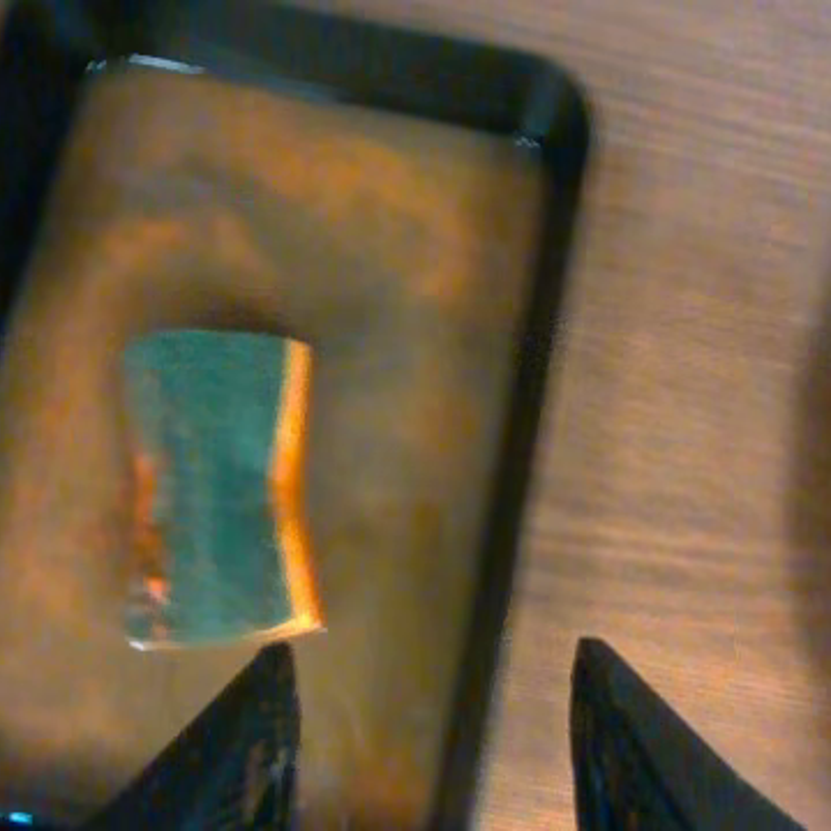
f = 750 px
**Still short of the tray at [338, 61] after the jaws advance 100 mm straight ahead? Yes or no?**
yes

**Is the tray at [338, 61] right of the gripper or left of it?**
From what I can see, left.

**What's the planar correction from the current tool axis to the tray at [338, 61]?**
It's 34 mm to the left and 69 mm up in the gripper's frame.

